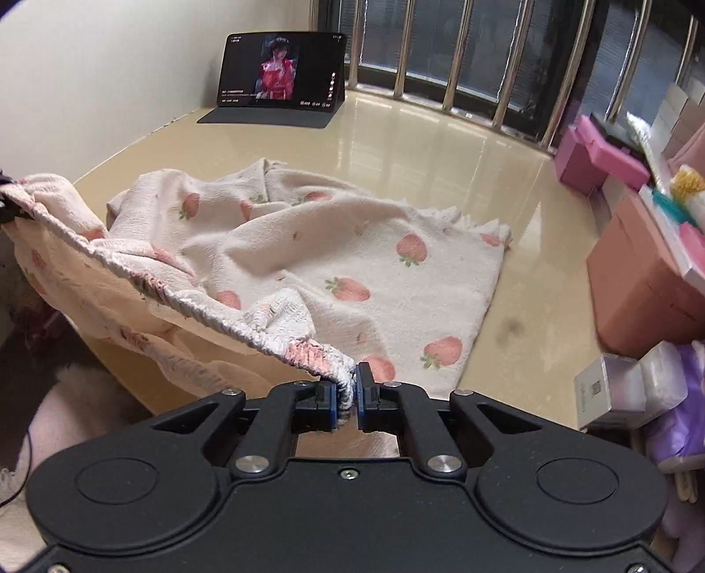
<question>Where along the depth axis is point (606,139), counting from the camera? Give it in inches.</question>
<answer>15.6 inches.</answer>
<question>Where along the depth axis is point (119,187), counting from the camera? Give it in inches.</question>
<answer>16.7 inches.</answer>
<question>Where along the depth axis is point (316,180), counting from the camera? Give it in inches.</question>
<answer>14.2 inches.</answer>
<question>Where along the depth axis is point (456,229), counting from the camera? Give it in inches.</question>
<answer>15.4 inches.</answer>
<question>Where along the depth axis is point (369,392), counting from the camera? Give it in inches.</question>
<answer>4.0 inches.</answer>
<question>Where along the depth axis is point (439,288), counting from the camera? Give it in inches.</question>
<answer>13.0 inches.</answer>
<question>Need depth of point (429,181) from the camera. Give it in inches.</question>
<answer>18.4 inches.</answer>
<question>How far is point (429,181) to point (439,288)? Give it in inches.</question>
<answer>8.5 inches.</answer>
